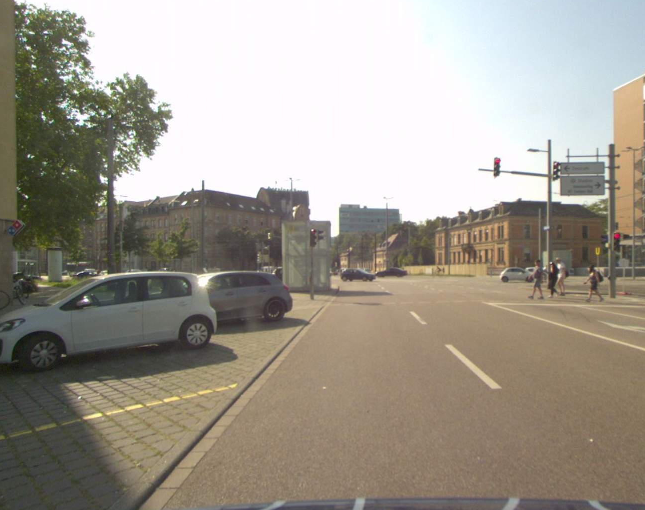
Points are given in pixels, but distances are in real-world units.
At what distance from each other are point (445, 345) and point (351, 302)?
10.6 metres

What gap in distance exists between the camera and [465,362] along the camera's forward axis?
23.9ft

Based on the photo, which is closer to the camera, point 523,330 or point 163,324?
point 163,324

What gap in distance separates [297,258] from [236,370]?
19839mm

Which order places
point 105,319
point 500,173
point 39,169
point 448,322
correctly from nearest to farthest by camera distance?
point 105,319 < point 448,322 < point 500,173 < point 39,169

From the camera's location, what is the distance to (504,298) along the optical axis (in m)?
19.5

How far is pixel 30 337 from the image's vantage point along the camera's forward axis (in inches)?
281

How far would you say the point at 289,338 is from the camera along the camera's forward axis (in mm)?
10137

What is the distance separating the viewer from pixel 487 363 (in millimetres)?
7159

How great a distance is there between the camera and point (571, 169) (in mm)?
19643

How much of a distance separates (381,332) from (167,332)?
193 inches

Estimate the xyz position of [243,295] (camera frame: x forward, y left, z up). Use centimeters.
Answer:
(1214, 199, -108)

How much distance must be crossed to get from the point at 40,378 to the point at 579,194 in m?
20.6

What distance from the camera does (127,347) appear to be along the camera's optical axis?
7.89 meters

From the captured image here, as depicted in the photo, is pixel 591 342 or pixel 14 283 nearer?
pixel 591 342

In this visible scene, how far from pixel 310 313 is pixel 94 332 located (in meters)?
8.58

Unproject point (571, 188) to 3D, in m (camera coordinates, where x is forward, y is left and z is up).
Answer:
(19.63, -11.35, 2.97)

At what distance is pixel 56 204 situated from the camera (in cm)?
2618

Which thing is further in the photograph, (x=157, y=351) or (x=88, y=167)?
(x=88, y=167)

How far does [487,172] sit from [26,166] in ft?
81.0

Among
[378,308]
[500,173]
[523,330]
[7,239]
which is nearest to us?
[523,330]

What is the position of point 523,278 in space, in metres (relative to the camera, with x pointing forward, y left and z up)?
(42.75, -19.96, -2.32)

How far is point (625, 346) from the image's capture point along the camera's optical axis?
7903mm
